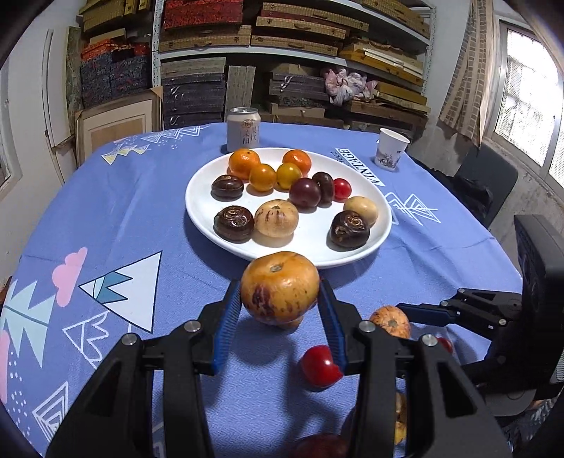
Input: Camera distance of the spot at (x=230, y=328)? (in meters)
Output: 0.09
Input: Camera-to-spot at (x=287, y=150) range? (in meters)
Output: 0.36
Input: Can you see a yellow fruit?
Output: yes
